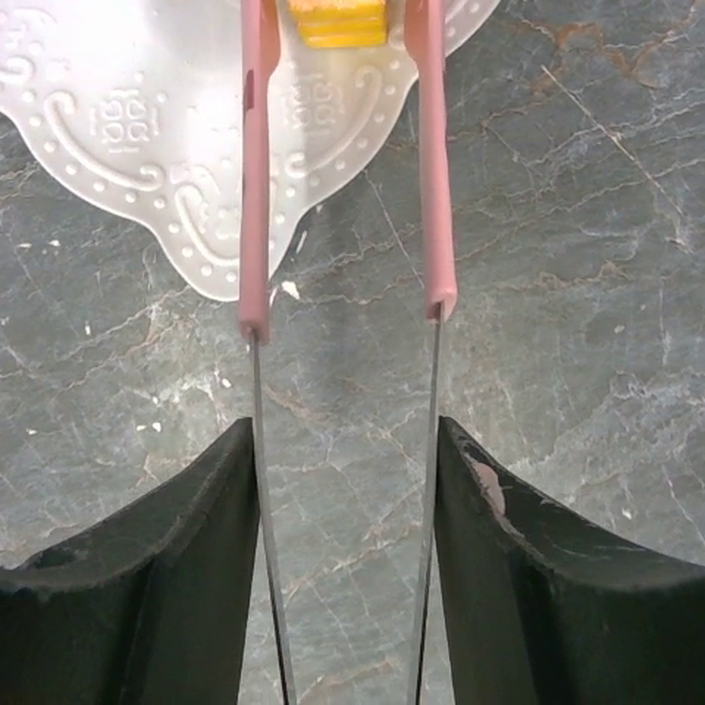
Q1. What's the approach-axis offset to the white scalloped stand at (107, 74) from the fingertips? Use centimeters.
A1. 12.1cm

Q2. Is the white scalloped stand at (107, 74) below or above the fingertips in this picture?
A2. above

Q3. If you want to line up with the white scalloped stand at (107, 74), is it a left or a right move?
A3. left

